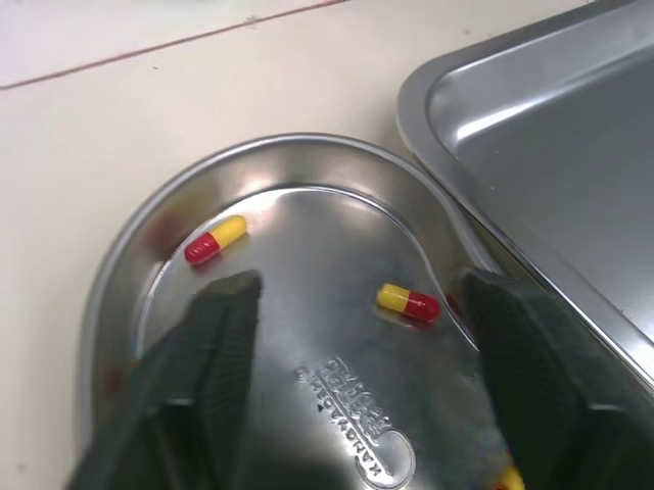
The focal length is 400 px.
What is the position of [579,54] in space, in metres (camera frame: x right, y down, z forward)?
(0.126, -0.097, 0.199)

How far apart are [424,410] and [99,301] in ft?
0.305

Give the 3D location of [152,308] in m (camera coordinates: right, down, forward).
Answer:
(-0.053, 0.018, 0.120)

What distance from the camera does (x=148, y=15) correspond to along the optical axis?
22.0 centimetres

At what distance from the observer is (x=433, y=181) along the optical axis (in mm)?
134

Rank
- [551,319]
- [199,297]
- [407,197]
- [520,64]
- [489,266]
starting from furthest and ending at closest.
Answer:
[520,64] → [407,197] → [489,266] → [199,297] → [551,319]

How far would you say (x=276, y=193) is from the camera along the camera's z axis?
14.8 cm

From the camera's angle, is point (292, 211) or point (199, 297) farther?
point (292, 211)

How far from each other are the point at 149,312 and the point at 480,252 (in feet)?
0.328

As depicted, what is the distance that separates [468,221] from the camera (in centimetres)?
12.7

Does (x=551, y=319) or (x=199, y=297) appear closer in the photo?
(x=551, y=319)

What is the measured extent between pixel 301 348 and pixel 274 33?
6.87 inches

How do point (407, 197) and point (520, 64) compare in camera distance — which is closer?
point (407, 197)

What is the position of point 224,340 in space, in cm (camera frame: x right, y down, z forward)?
(-2.0, 1.7, 7.5)

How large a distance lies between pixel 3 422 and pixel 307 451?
0.080 m

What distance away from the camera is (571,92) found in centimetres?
19.8

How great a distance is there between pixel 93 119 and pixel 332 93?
0.106m

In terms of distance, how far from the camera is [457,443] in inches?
4.22

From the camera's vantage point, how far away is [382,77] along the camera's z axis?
0.639 ft

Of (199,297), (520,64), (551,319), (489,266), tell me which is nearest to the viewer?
(551,319)

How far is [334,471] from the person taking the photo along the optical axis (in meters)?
0.104

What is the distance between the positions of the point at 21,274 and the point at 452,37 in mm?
226

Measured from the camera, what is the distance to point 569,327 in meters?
0.071
